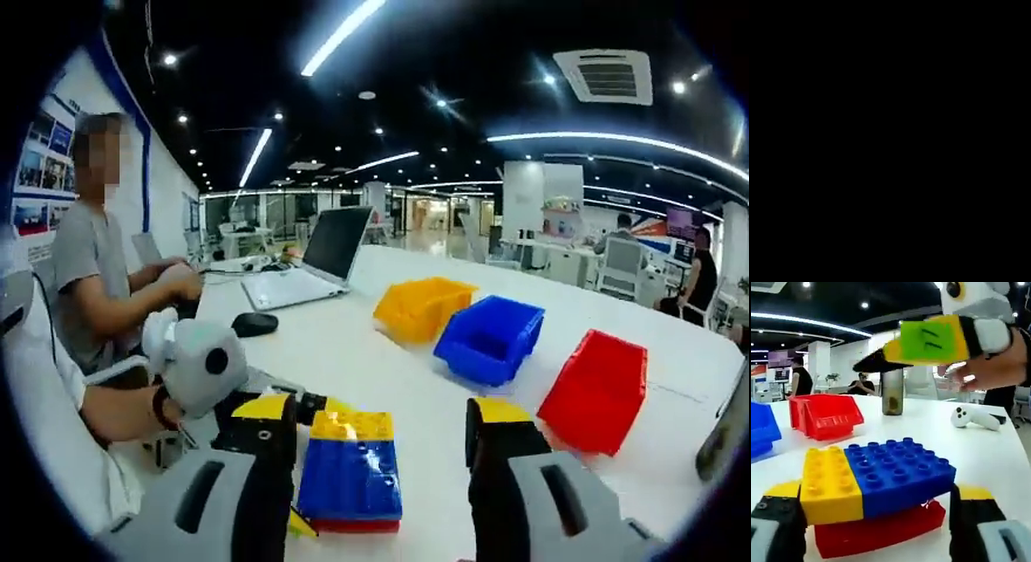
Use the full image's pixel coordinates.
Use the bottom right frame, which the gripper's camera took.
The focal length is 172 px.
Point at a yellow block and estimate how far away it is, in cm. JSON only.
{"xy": [830, 485], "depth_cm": 8.7}
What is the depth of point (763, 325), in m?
3.647
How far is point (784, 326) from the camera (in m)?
4.149
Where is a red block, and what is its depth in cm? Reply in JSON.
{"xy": [878, 536], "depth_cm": 9.2}
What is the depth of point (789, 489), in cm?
8.6
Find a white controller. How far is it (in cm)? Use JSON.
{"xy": [979, 418], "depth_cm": 36.3}
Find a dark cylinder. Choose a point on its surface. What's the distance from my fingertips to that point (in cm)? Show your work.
Where the fingertips would meet: at (869, 471), depth ≈ 12.4 cm
Dark cylinder: at (894, 392), depth ≈ 55.0 cm
Ahead = object depth − fingertip depth = 55.0 − 12.4 = 42.6 cm
Right of the fingertips ≈ 7.3 cm
Down from the fingertips ≈ -9.1 cm
Straight-line distance = √(ahead² + right² + down²) = √(42.6² + 7.3² + (-9.1)²) = 44.2 cm
